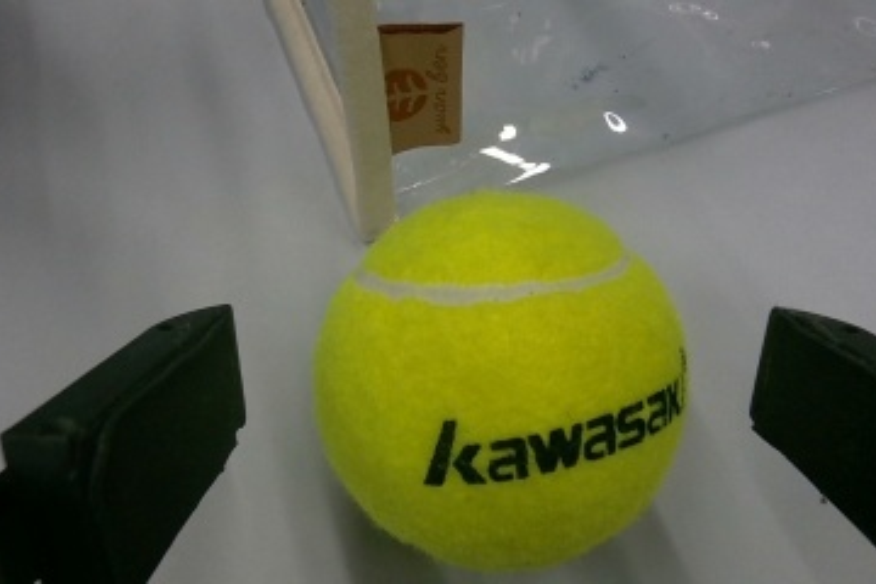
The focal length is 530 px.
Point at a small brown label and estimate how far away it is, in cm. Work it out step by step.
Position in the image: (422, 86)
Edge pixels: (385, 89), (460, 86)
Apparent size = sqrt((460 - 385)**2 + (89 - 86)**2) = 75 px
Real size ~ 1.7 cm
Depth = focal length * real size / apparent size = 530 * 1.7 / 75 = 12.0 cm
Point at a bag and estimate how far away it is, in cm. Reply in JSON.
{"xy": [667, 86], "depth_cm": 17.4}
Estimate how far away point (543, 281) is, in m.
0.07
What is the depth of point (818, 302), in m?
0.14
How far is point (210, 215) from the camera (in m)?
0.16
